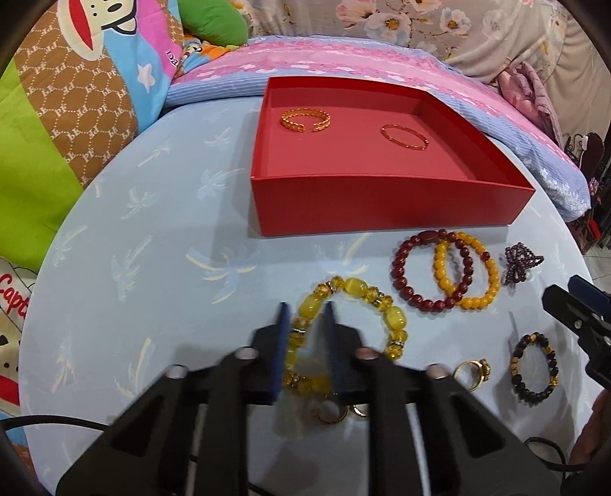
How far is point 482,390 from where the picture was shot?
0.09m

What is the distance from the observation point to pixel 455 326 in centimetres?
12.0

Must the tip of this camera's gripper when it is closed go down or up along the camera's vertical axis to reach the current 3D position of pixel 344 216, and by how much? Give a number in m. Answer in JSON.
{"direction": "up", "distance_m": 0.054}

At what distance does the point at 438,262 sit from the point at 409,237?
29mm

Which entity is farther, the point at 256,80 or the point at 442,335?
the point at 256,80

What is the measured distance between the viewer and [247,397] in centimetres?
6.4

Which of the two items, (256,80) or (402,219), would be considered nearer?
(402,219)

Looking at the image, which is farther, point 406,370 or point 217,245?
point 217,245

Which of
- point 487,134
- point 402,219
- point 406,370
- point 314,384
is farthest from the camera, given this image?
point 487,134

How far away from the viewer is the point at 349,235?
159 mm

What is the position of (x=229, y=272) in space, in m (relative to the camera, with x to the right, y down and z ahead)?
(-0.048, 0.015, 0.141)

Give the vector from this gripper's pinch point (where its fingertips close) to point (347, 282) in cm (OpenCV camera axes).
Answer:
(2.5, -1.4, 0.6)

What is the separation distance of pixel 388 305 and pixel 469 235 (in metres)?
0.10

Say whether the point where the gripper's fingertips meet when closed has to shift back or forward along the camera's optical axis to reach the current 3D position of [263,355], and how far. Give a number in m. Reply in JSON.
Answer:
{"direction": "back", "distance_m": 0.050}

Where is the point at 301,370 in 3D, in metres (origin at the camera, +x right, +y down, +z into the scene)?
(-0.002, 0.063, 0.109)

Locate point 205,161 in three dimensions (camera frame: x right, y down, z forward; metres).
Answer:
(-0.102, -0.088, 0.213)

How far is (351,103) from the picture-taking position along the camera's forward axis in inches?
11.35

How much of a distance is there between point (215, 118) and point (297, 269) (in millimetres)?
270

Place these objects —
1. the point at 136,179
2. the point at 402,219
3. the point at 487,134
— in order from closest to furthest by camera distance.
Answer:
the point at 402,219
the point at 136,179
the point at 487,134

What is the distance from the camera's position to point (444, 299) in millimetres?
125

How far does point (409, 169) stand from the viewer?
20.8 centimetres

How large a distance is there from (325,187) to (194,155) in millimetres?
176

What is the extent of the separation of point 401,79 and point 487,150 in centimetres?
28.8

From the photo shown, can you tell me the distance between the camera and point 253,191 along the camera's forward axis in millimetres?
120

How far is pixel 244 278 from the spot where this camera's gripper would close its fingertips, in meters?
0.04

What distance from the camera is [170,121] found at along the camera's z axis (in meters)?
0.29
